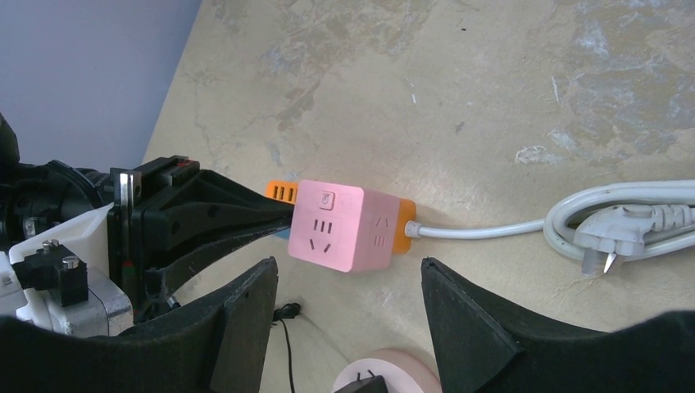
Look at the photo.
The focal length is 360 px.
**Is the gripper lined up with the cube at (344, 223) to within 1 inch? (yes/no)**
no

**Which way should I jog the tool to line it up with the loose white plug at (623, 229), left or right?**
Right, no doubt.

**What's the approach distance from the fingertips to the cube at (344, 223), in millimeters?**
About 74 millimeters along the axis.

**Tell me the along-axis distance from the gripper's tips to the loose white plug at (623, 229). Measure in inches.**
1.7 inches.

